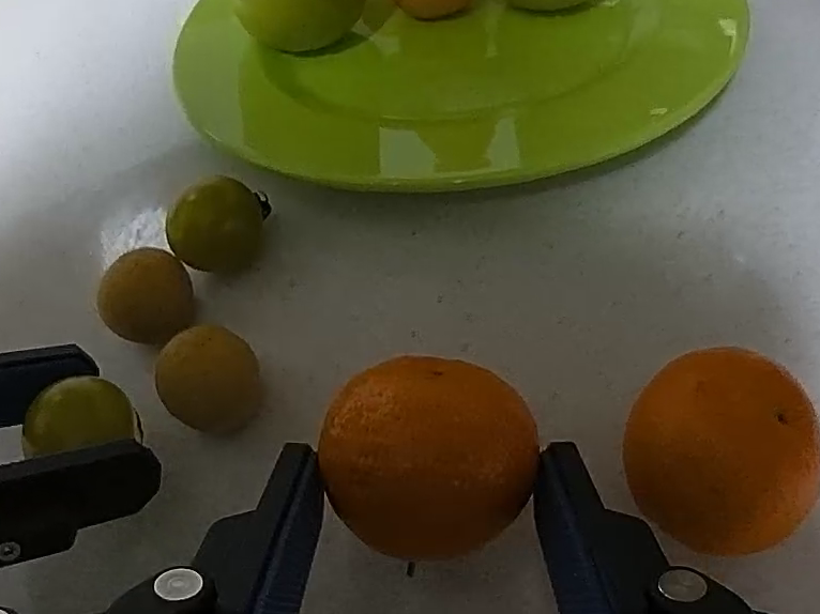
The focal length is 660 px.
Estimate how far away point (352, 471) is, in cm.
10.9
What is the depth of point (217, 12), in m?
0.251
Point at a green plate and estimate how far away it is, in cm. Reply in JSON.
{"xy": [674, 81], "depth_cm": 18.5}
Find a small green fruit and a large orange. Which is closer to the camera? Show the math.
Small green fruit: pixel (77, 411), depth ≈ 12.7 cm
Large orange: pixel (429, 457), depth ≈ 10.5 cm
Compare the depths: 10.5 < 12.7
Closer: large orange
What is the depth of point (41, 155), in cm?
24.4
